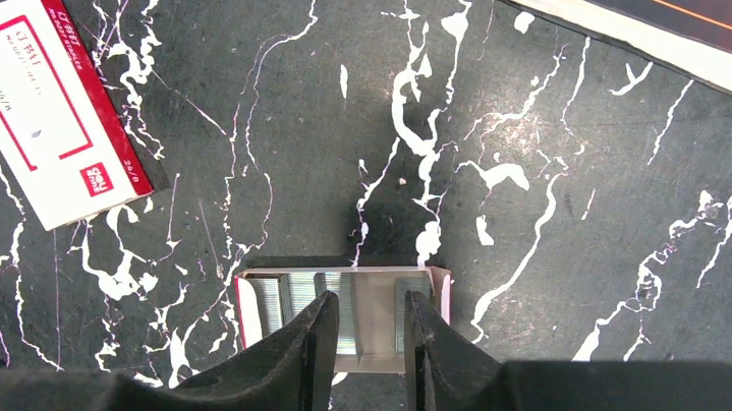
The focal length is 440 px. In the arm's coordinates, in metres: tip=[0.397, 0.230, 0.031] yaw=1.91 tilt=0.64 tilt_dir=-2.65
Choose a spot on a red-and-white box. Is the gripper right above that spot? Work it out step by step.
Red-and-white box: pixel (26, 68)
Where the gripper would land: (372, 290)
Gap right in the picture ~ -0.110 m
Gap up in the picture ~ 0.076 m
Picture right, in the arm's axes = (cos(yaw), sin(yaw)) = (cos(1.91), sin(1.91)) = (-0.333, 0.943)
Picture up, in the arm's axes = (-sin(yaw), cos(yaw)) = (-0.943, -0.333)
Move = gap right * picture right + gap up * picture up = -0.110 * (-0.333, 0.943) + 0.076 * (-0.943, -0.333) = (-0.035, -0.129) m
Goal = tip + move = (0.397, 0.230) + (-0.035, -0.129) = (0.362, 0.101) m
Length of the move = sqrt((-0.035)**2 + (-0.129)**2) = 0.134 m
Lined up (within 0.02 m)? 0.134 >= 0.02, so no
